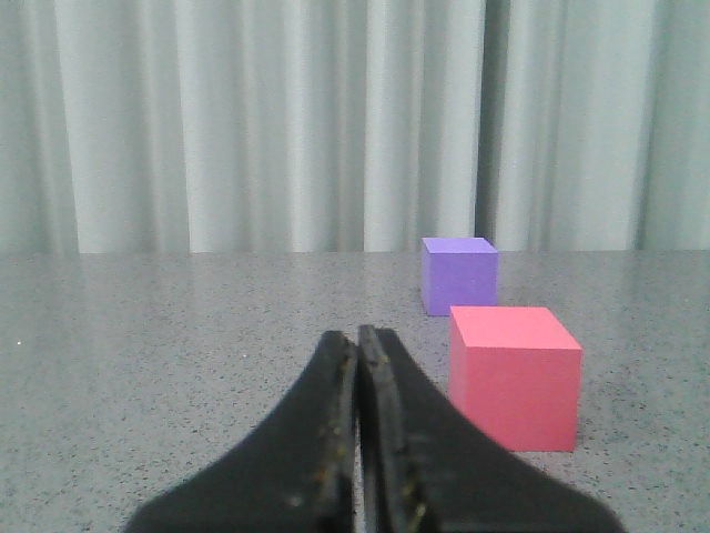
the depth at pixel 338,294? [inches] Just the number.
=> 21.5
What's the camera's distance to pixel 656,103? [inches] Just the number.
=> 28.3
How much greater is the camera distance to pixel 69,198 than to pixel 567,413? [inches] Just the number.
=> 16.7
distance from camera to pixel 513,464? [inches] Just the number.
=> 2.7
